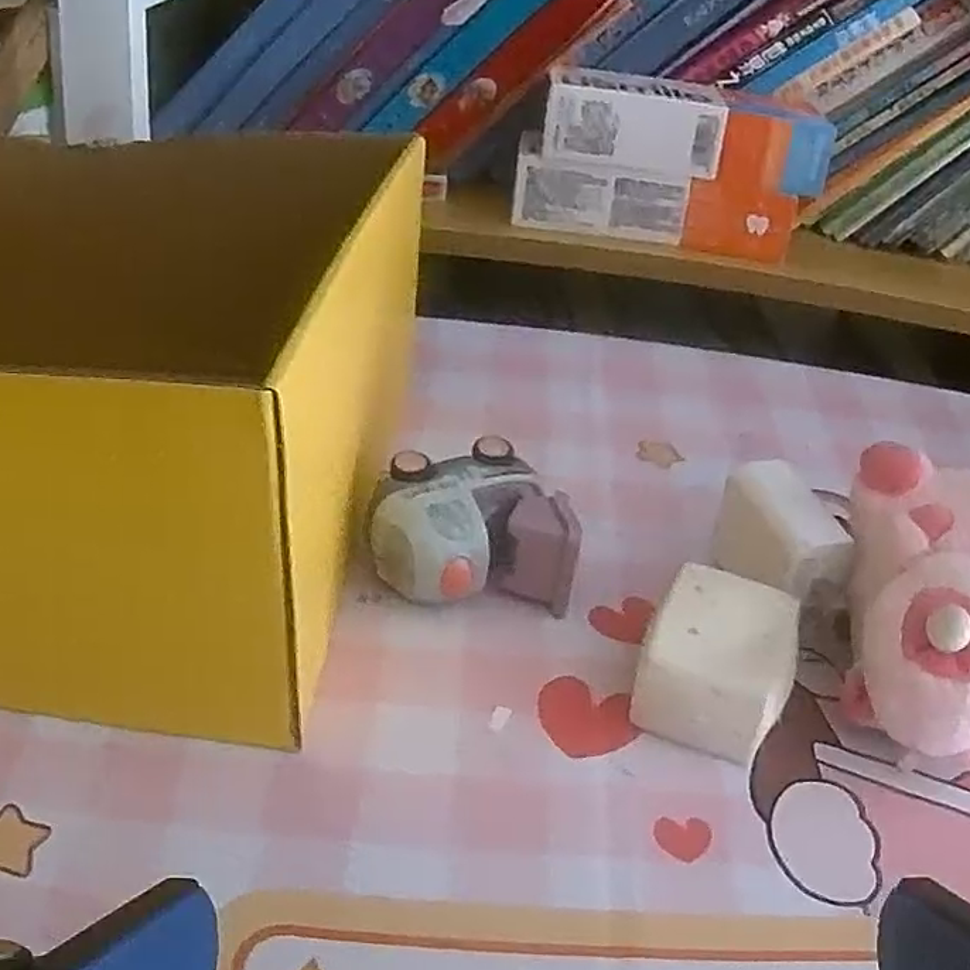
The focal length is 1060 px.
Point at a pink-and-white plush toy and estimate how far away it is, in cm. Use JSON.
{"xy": [966, 560], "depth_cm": 30.5}
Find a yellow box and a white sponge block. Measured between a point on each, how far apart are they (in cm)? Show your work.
Yellow box: pixel (30, 426), depth ≈ 22.8 cm
White sponge block: pixel (714, 682), depth ≈ 30.5 cm
Gap in the image plane ≈ 18.4 cm
Depth gap = 30.5 - 22.8 = 7.7 cm
Total distance = √(gap in the image plane² + depth gap²) = √(18.4² + 7.7²) = 19.9 cm
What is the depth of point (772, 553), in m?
0.35
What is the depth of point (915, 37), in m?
0.49
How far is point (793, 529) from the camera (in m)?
0.34
